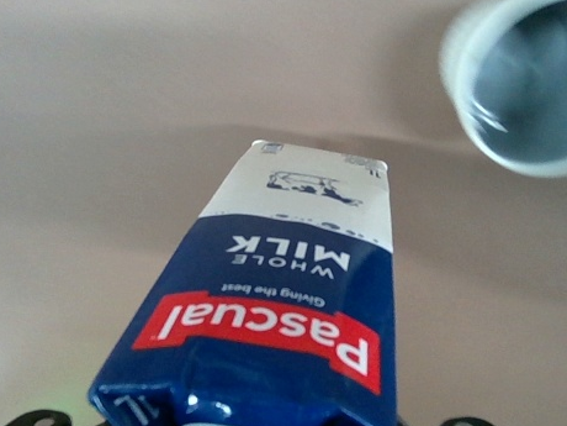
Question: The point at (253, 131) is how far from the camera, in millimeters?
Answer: 335

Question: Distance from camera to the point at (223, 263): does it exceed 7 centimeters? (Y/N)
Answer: Y.

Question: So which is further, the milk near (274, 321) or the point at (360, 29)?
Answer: point at (360, 29)

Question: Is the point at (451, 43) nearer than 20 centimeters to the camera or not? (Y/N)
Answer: N.

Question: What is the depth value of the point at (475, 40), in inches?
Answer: 8.0

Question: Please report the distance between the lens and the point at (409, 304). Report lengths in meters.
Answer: 0.367

